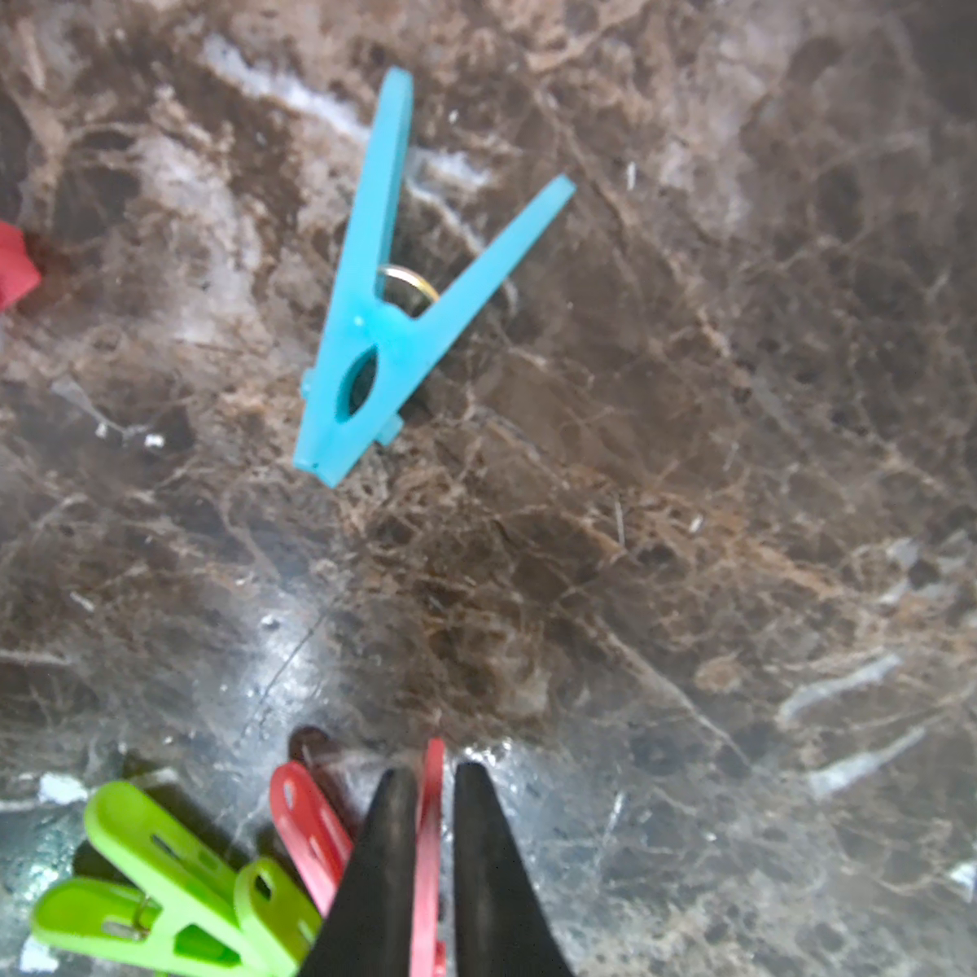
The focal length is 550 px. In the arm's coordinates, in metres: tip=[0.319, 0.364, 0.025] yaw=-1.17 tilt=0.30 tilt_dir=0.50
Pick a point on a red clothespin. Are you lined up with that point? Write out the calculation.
Red clothespin: pixel (313, 825)
Where the gripper would land: (435, 772)
Offset right in the image ≈ -0.023 m
Offset up in the image ≈ -0.010 m
Image right, in the arm's axes = (cos(yaw), sin(yaw)) = (cos(-1.17), sin(-1.17)) = (0.390, -0.921)
Image up, in the arm's axes = (-sin(yaw), cos(yaw)) = (0.921, 0.390)
Move = offset right * image right + offset up * image up = -0.023 * (0.390, -0.921) + (-0.010) * (0.921, 0.390) = (-0.018, 0.017) m
New position = tip + move = (0.319, 0.364) + (-0.018, 0.017) = (0.301, 0.381) m
Length of the move = sqrt((-0.018)^2 + 0.017^2) = 0.025 m
Lined up (within 0.02 m)? 0.025 >= 0.02, so no
